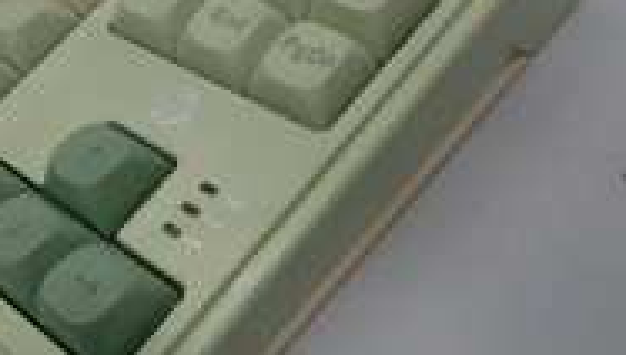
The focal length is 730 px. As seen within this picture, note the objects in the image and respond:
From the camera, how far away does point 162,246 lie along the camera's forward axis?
0.121 m

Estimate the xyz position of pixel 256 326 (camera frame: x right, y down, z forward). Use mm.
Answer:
(-10, 25, 121)

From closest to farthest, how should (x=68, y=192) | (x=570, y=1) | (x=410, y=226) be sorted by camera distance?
1. (x=68, y=192)
2. (x=410, y=226)
3. (x=570, y=1)

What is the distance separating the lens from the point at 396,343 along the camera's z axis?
0.432ft

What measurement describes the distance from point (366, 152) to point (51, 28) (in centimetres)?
7.5

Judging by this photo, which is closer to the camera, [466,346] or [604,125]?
[466,346]

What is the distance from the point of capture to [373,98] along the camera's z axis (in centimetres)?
13.3

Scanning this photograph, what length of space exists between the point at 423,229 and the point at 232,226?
43 mm

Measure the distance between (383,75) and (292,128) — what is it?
1.9cm

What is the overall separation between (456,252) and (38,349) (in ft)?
0.259

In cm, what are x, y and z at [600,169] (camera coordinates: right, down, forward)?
(5.6, -0.1, 15.2)

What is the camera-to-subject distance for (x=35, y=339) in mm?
113

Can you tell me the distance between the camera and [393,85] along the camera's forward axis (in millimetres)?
136

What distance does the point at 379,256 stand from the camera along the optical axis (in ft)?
0.471

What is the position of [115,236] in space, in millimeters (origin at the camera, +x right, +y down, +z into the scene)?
(-35, 10, 124)

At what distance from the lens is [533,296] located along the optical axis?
0.136 meters

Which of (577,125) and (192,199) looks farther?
(577,125)

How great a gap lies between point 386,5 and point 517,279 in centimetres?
5.5

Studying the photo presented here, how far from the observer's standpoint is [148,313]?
0.112 meters

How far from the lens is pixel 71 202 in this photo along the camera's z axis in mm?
125

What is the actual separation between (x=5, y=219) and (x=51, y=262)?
0.52 inches

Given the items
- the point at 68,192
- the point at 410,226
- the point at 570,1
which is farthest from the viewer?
the point at 570,1

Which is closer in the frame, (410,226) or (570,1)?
(410,226)
